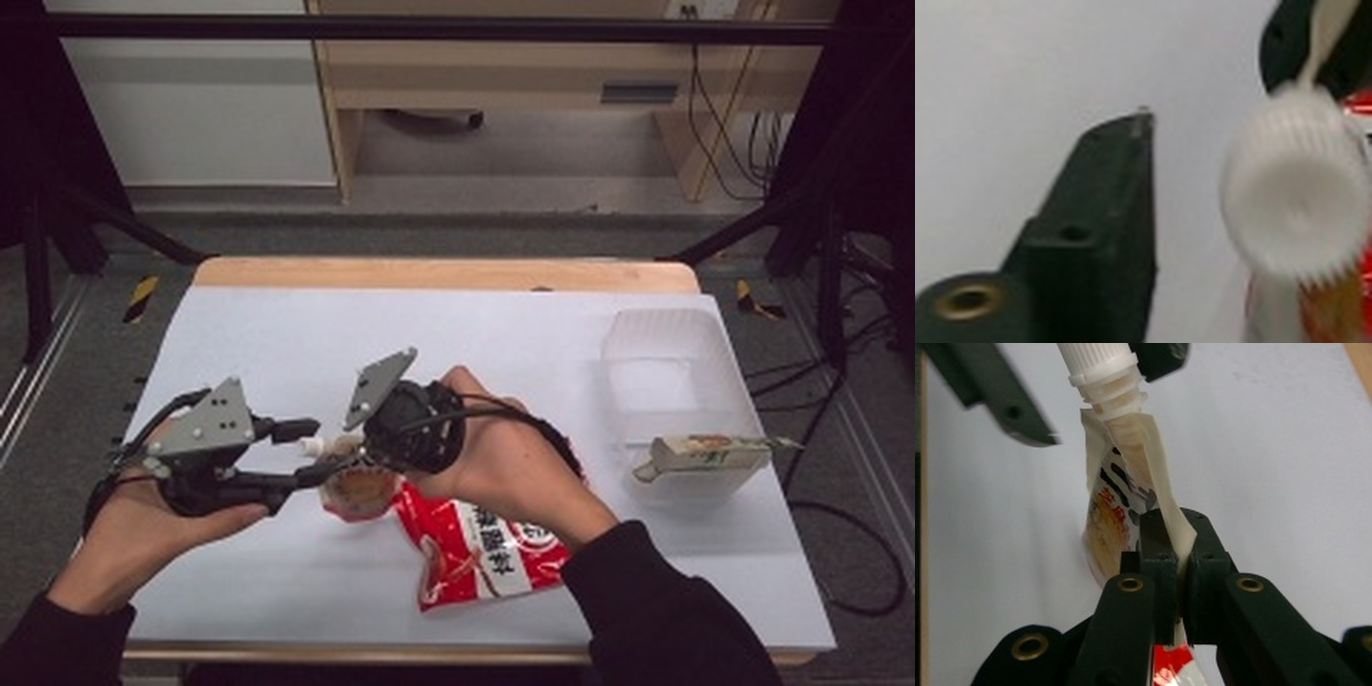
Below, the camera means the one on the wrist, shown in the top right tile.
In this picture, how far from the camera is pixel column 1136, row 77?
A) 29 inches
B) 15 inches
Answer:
B
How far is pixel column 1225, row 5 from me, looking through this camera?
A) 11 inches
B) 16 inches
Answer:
B
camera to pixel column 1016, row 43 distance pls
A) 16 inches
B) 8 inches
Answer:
A
